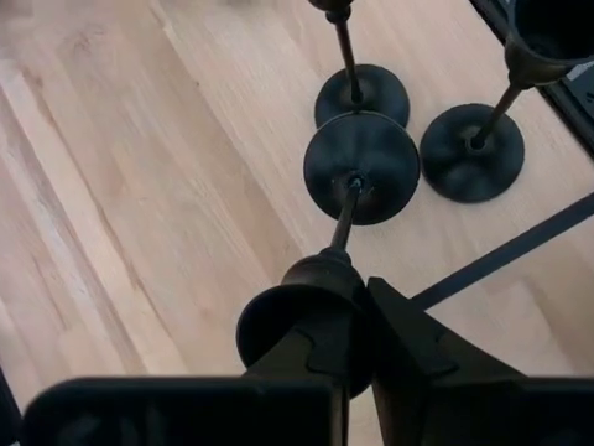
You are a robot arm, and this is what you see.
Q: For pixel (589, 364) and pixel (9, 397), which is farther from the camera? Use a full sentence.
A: Of pixel (589, 364) and pixel (9, 397), the one with the larger depth is pixel (9, 397).
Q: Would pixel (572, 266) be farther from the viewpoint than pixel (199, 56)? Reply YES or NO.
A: NO.
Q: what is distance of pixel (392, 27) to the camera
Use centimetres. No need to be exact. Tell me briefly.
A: Pixel (392, 27) appears at a camera distance of 29 centimetres.
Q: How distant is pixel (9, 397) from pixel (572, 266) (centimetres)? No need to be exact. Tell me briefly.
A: Pixel (572, 266) and pixel (9, 397) sit about 68 centimetres from each other.
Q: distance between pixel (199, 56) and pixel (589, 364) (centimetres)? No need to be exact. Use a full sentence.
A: Pixel (589, 364) lies at a distance from pixel (199, 56) of about 54 centimetres.
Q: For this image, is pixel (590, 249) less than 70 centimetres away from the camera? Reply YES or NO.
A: YES.
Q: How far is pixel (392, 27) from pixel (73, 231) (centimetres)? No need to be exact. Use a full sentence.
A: The vector from pixel (392, 27) to pixel (73, 231) has a length of 45 centimetres.
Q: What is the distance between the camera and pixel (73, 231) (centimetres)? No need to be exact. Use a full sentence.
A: From the look of it, pixel (73, 231) is 52 centimetres from the camera.
